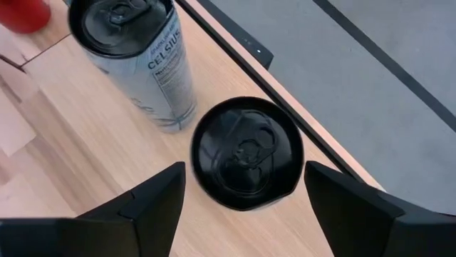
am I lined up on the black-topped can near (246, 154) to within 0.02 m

yes

